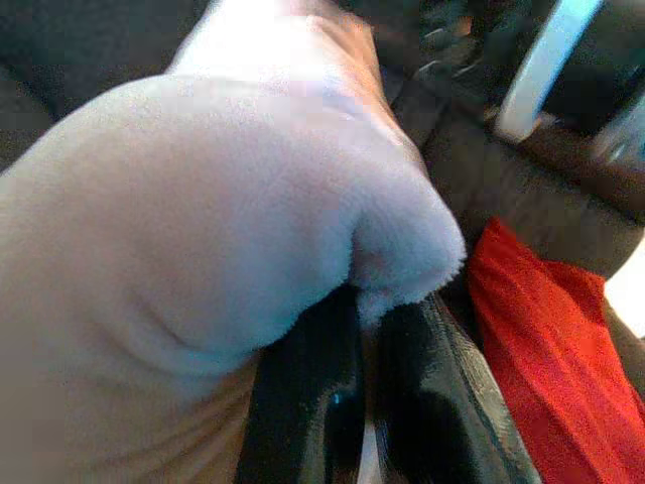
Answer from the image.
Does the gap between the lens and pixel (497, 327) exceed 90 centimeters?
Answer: no
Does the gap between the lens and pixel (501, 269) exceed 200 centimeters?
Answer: no
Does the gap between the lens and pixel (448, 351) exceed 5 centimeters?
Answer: yes
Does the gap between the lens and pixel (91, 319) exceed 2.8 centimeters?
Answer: yes
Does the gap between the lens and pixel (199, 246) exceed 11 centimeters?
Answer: no
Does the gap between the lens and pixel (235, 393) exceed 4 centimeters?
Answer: yes
